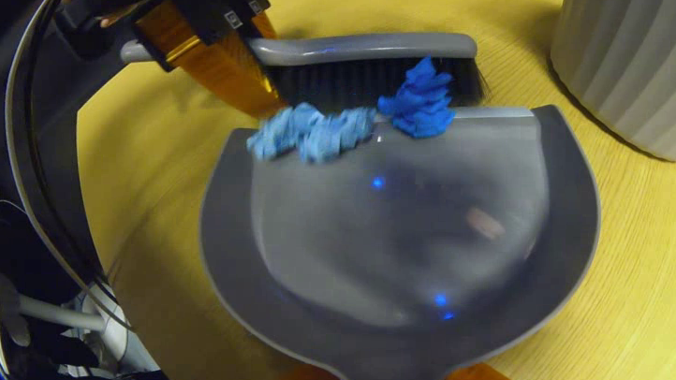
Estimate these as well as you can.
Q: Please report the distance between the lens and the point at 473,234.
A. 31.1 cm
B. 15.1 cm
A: B
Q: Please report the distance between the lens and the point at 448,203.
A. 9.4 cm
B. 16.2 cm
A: B
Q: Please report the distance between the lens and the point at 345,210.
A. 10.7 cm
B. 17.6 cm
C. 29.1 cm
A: B
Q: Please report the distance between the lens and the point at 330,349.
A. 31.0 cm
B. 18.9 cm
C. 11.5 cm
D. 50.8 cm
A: C
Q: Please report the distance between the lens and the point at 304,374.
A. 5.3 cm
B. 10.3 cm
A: B
